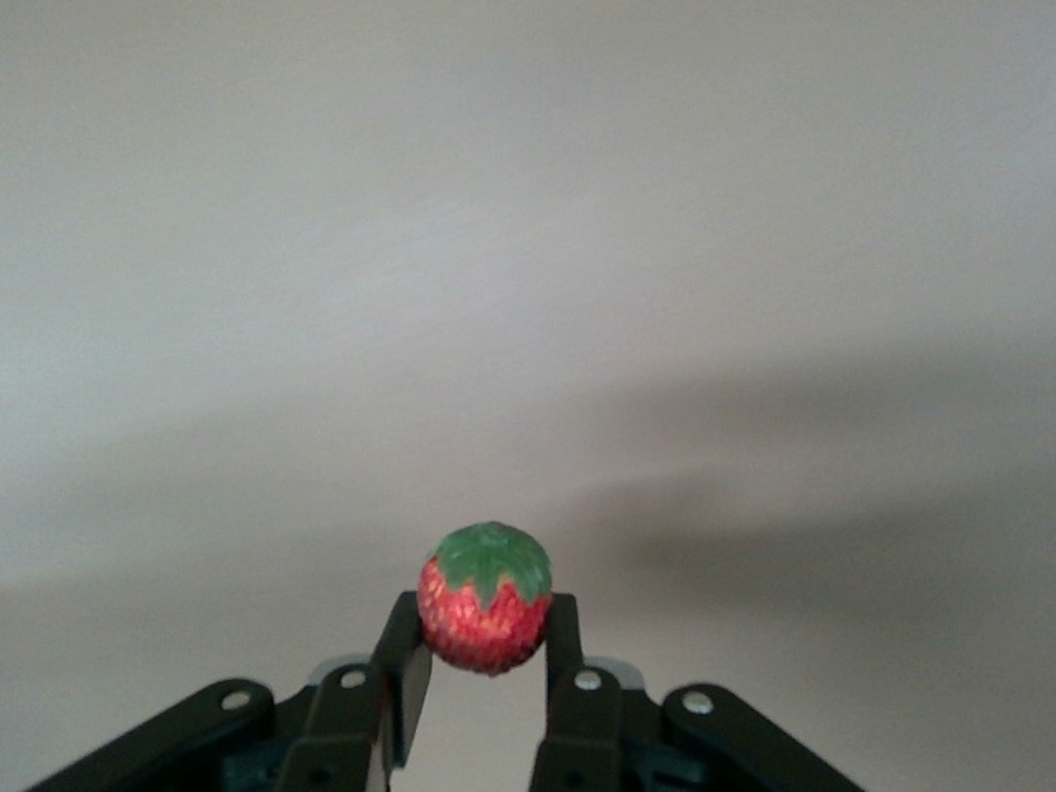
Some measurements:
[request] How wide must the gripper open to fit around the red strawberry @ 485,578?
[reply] Approx. 0.03 m
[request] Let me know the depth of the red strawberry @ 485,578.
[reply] Approx. 0.14 m
